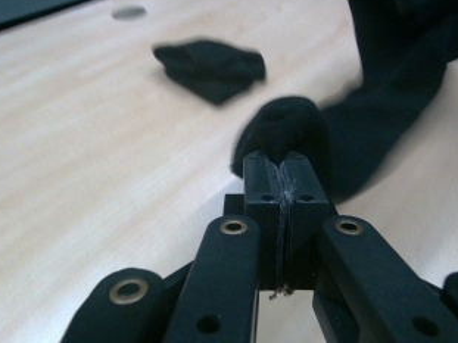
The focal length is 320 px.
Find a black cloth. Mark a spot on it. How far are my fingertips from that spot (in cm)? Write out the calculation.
Where the fingertips would meet: at (270, 187), depth ≈ 11.4 cm
Black cloth: at (211, 66), depth ≈ 30.1 cm
Ahead = object depth − fingertip depth = 30.1 − 11.4 = 18.7 cm
Right of the fingertips ≈ -4.0 cm
Down from the fingertips ≈ -10.2 cm
Distance = √(ahead² + right² + down²) = √(18.7² + (-4.0)² + (-10.2)²) = 21.7 cm
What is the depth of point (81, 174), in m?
0.245
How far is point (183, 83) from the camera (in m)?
0.321
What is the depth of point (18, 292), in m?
0.182
